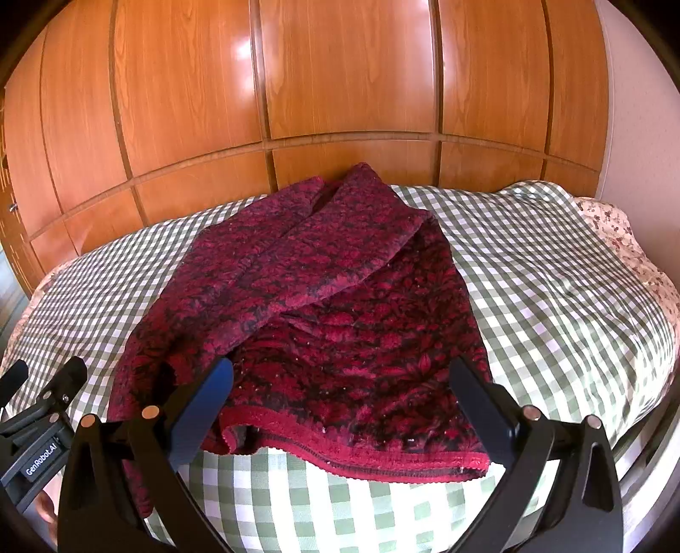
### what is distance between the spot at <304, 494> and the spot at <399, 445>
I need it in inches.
Best guess: 3.1 in.

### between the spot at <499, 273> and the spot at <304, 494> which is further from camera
That's the spot at <499, 273>.

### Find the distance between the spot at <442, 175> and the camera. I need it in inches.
It's 22.8 in away.

